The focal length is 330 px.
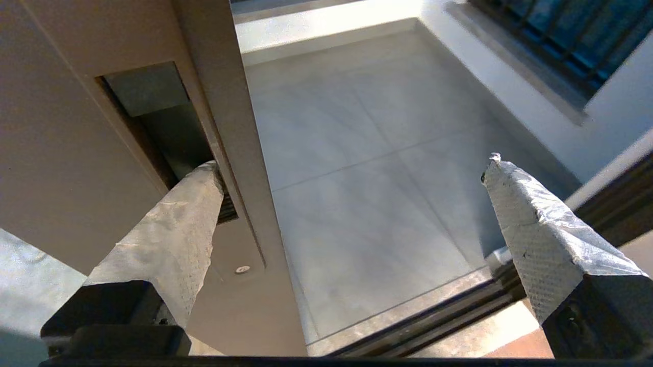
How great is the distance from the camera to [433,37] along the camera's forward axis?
5.540 feet

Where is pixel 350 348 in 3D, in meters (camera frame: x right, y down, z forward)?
(0.076, 0.503, 1.016)

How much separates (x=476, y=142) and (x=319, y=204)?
754mm

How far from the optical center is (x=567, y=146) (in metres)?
1.265

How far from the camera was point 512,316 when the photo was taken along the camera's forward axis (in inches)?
40.73

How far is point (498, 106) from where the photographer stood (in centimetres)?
148.3

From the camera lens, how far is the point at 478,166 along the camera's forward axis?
1.375 m

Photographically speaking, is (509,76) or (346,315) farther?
(509,76)

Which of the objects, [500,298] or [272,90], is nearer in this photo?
[500,298]

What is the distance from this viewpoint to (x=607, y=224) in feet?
2.353

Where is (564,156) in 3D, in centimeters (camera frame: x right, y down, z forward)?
(94.1, -11.6, 128.7)

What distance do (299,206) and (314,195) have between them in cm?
7.6

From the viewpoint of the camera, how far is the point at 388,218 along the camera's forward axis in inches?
49.56

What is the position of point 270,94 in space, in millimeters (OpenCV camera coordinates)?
(-267, -441, 1598)

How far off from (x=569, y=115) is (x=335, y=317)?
112.0cm

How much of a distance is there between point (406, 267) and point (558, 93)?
870 millimetres

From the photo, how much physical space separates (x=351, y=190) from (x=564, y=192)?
842mm

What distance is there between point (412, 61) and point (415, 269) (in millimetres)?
1120

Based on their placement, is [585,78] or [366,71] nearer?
[585,78]

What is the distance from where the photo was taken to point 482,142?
57.02 inches

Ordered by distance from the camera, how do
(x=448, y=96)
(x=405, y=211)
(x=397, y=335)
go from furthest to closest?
(x=448, y=96), (x=405, y=211), (x=397, y=335)

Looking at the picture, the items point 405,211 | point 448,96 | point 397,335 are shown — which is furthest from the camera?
point 448,96

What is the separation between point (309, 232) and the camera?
48.18 inches
